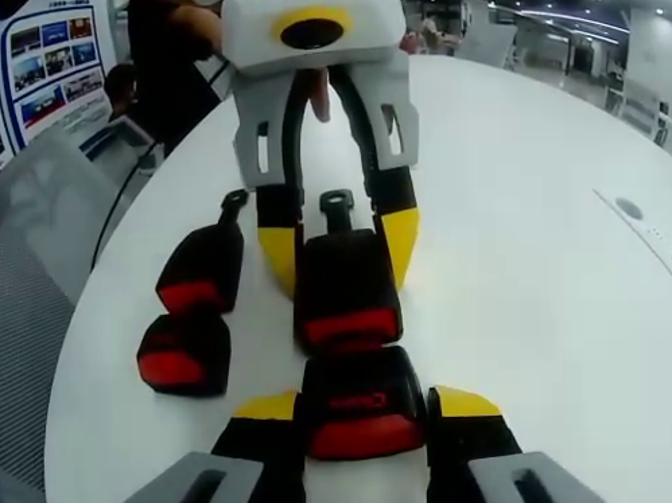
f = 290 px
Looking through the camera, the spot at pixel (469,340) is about 0.138 metres away.
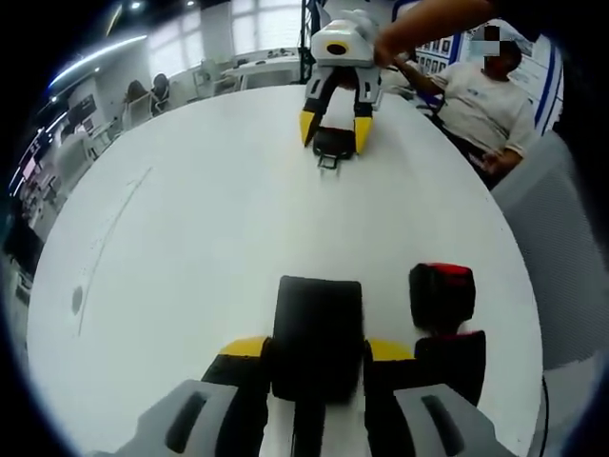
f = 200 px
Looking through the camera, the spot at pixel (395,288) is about 0.151 metres away.
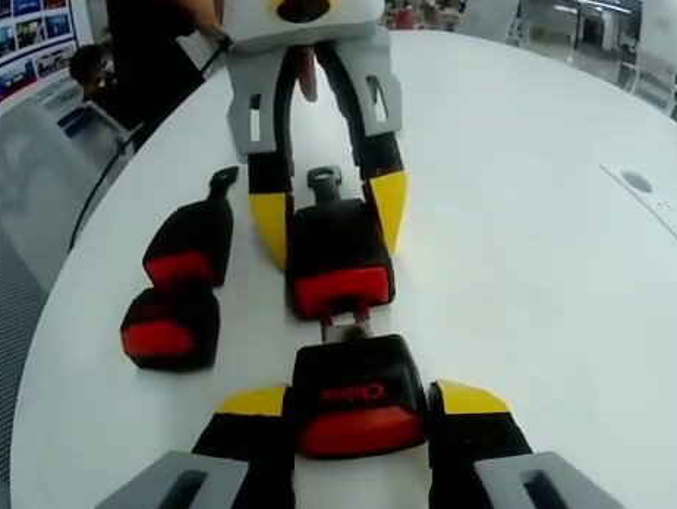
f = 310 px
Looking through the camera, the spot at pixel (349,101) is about 0.153 metres away.
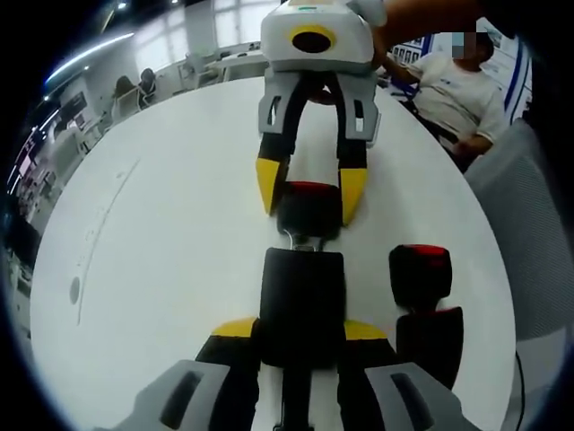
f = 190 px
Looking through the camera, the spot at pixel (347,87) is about 0.116 metres away.
